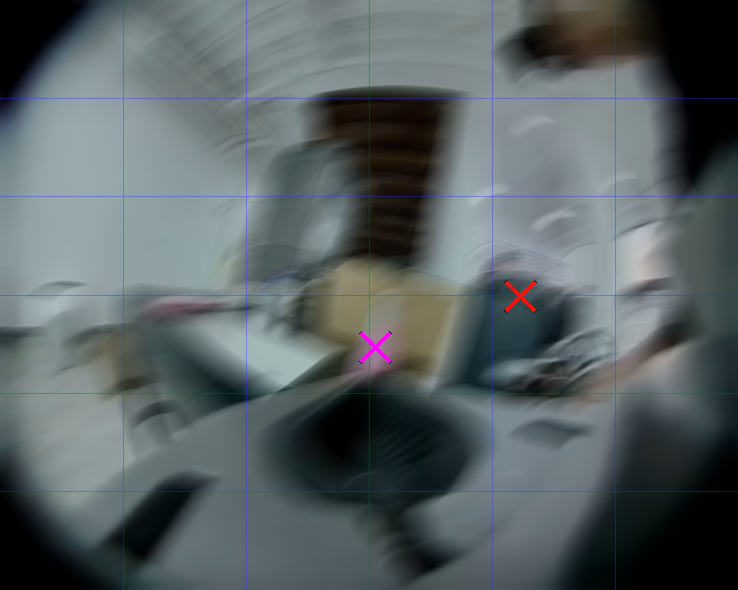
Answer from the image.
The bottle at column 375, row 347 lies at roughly 39.6cm from the camera.
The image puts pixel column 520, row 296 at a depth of 80.9cm.
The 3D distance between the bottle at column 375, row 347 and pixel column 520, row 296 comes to 94.9cm.
